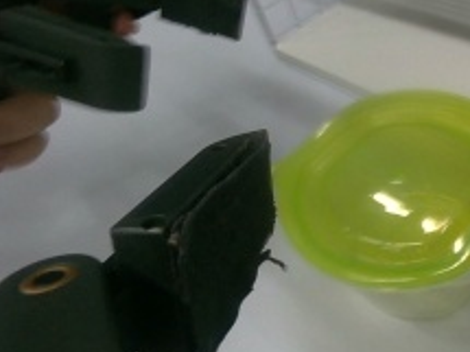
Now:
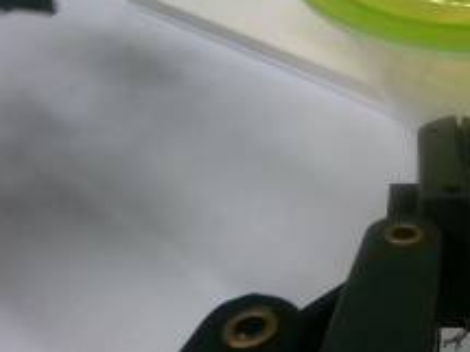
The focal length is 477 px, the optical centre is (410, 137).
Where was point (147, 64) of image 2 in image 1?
[288, 97]
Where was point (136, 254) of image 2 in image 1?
hidden
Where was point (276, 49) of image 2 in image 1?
[369, 92]
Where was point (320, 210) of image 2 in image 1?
hidden
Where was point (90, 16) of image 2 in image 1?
[254, 67]
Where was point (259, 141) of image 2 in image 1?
hidden
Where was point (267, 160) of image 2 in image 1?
hidden
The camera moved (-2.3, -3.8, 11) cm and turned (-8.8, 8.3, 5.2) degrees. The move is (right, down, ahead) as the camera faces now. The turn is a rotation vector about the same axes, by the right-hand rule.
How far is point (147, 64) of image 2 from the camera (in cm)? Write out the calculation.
Same point in image 1: (288, 97)
Lens distortion: small
Without the rotation = (288, 97) rotated by (8.8, -8.3, -5.2) degrees = (200, 33)
Disparity in x = 200 - 147 = 53 px
Pixels from centre = 200 - 410 = -210 px
Depth = (focal length × move right - pixels from centre × move ahead) / disparity = (477 × (-2.3) - (-210) × 11) / 53 = (-1097.1 - (-2310)) / 53 = 1212.9 / 53 = 22.9 cm
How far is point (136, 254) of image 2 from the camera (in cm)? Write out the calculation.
Same point in image 1: hidden, so can't triangulate
Depth ≈ 16.4 cm
